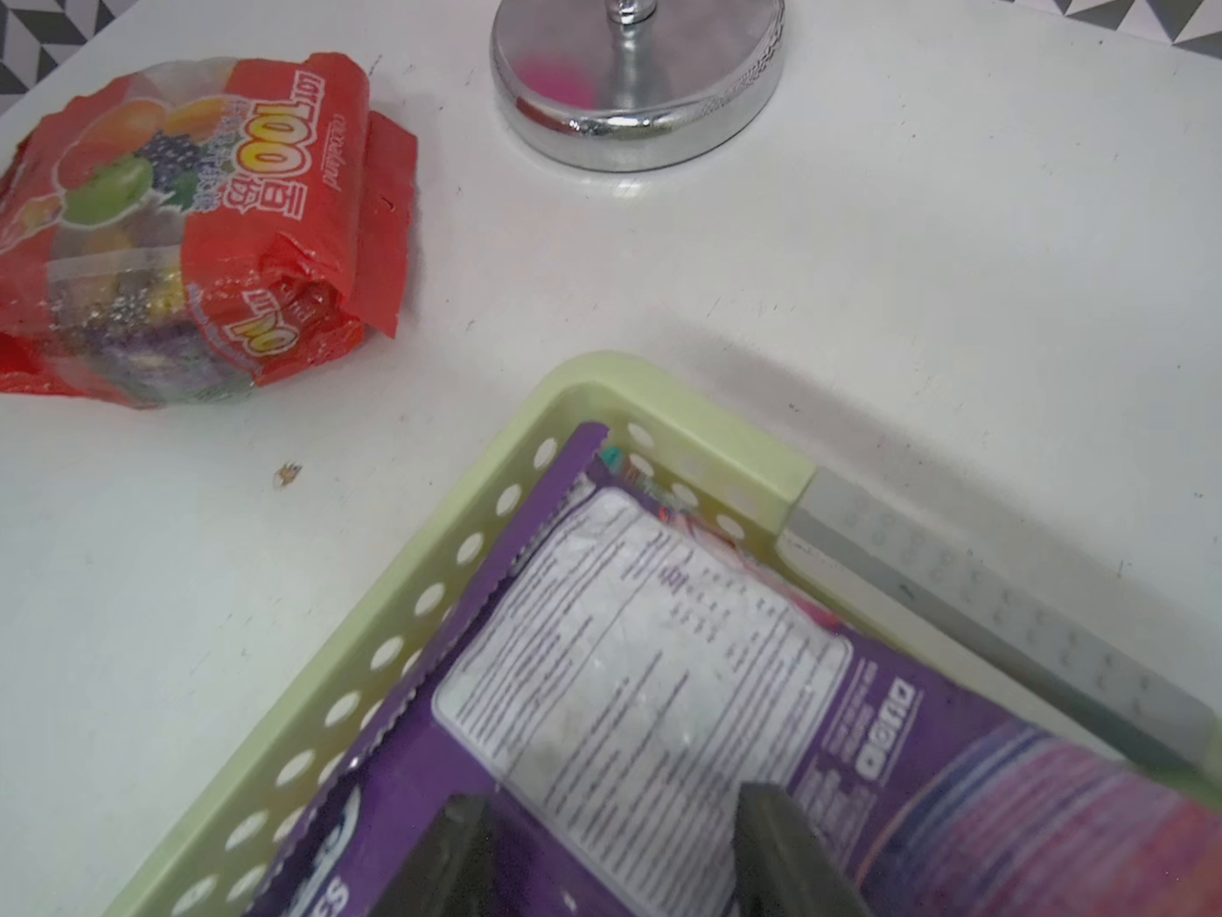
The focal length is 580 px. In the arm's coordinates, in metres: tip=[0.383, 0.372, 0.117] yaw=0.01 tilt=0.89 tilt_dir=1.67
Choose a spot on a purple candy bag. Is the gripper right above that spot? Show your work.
Purple candy bag: at (648, 680)
Spot straight below the gripper: (585, 803)
Error right in the picture ≈ 0.013 m
Error up in the picture ≈ 0.020 m
Picture right, in the arm's axes = (cos(yaw), sin(yaw)) = (cos(0.01), sin(0.01)) = (1.000, 0.010)
Picture up, in the arm's axes = (-sin(yaw), cos(yaw)) = (-0.010, 1.000)
Move = error right × picture right + error up × picture up = 0.013 × (1.000, 0.010) + 0.020 × (-0.010, 1.000) = (0.013, 0.020) m
New position = tip + move = (0.383, 0.372) + (0.013, 0.020) = (0.396, 0.392) m
Distance to move = √(0.013² + 0.020²) = 0.024 m
Lined up (within 0.02 m)? 0.024 ≥ 0.02, so no
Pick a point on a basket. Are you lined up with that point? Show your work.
Basket: at (648, 380)
Spot straight below the gripper: (585, 803)
Error right in the picture ≈ 0.017 m
Error up in the picture ≈ 0.087 m
Picture right, in the arm's axes = (cos(yaw), sin(yaw)) = (cos(0.01), sin(0.01)) = (1.000, 0.010)
Picture up, in the arm's axes = (-sin(yaw), cos(yaw)) = (-0.010, 1.000)
Move = error right × picture right + error up × picture up = 0.017 × (1.000, 0.010) + 0.087 × (-0.010, 1.000) = (0.016, 0.087) m
New position = tip + move = (0.383, 0.372) + (0.016, 0.087) = (0.399, 0.459) m
Distance to move = √(0.016² + 0.087²) = 0.088 m
Lined up (within 0.02 m)? 0.088 ≥ 0.02, so no
